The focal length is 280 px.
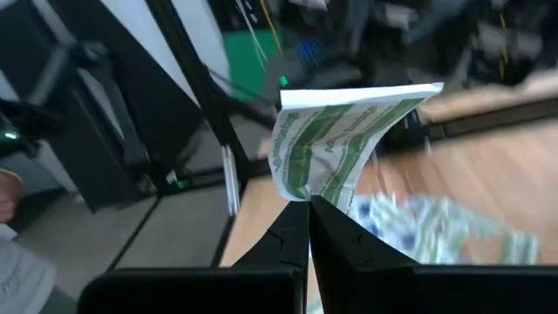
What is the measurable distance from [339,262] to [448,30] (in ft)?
0.591

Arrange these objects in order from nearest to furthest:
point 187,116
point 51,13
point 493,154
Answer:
point 493,154
point 51,13
point 187,116

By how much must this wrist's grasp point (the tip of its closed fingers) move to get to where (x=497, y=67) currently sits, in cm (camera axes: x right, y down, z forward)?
(13.3, -7.9, 7.9)

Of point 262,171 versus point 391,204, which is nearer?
point 391,204

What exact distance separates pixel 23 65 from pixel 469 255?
2790 millimetres

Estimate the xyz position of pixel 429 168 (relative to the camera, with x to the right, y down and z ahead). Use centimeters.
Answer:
(27.6, 2.3, 53.6)

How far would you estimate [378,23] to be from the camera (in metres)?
0.204

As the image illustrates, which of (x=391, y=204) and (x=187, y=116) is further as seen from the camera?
(x=187, y=116)

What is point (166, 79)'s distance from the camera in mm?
2848

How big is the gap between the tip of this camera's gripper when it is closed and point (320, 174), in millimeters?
14

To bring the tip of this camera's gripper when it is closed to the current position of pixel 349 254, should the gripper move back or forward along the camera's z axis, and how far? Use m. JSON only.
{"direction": "back", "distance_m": 0.047}

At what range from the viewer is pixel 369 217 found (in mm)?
485

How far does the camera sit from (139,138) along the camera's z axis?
686 mm

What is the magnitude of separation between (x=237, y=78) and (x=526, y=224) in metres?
3.461

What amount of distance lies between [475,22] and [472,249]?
32.9 cm

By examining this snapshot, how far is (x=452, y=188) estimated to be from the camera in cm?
47.8

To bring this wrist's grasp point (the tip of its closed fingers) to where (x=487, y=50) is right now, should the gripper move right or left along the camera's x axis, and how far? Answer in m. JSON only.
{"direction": "right", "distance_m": 0.124}

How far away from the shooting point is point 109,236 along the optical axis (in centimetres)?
232.7

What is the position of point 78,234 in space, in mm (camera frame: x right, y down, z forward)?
(-1888, 707, 2551)

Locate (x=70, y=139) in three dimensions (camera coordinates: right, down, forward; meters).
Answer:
(-1.804, -0.142, 2.348)

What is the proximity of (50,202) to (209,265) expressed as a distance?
3906 mm

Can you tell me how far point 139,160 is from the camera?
0.717 metres

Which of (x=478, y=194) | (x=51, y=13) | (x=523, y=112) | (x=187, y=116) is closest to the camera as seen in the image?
(x=478, y=194)

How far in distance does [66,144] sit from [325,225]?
297.3 centimetres

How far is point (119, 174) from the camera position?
253.9cm

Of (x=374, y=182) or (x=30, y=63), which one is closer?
(x=374, y=182)

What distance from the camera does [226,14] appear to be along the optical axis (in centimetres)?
319.6
